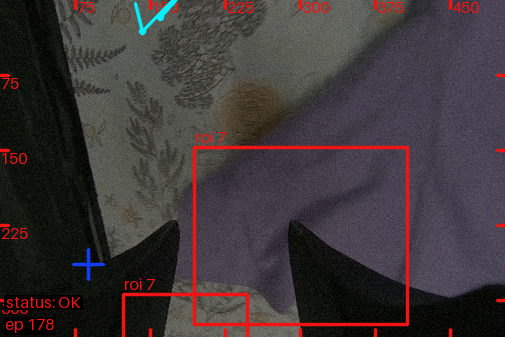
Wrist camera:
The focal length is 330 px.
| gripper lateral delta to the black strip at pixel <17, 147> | 146 mm left. |
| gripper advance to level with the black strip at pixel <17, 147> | 78 mm. |
